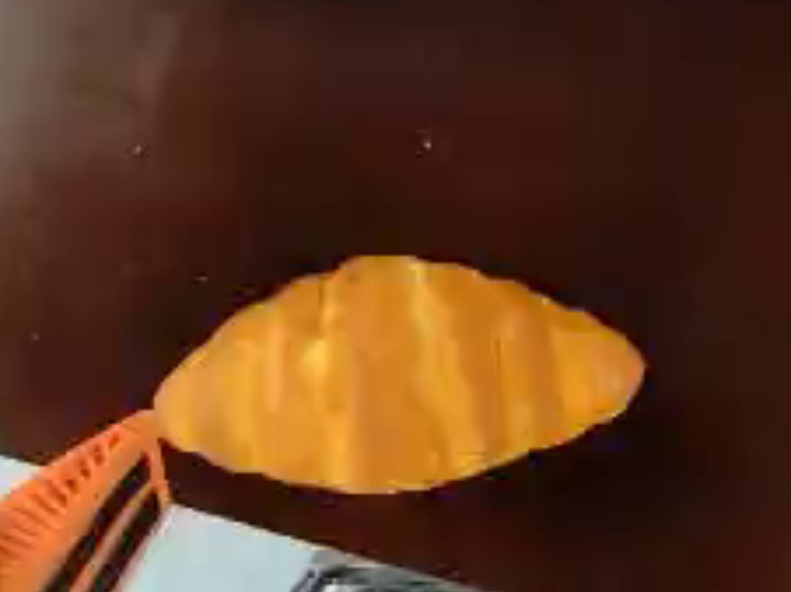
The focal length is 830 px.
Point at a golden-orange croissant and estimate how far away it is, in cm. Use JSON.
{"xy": [383, 376], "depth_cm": 22.5}
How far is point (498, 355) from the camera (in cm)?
23.3
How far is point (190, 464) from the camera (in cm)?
26.5
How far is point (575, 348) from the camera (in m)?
0.238
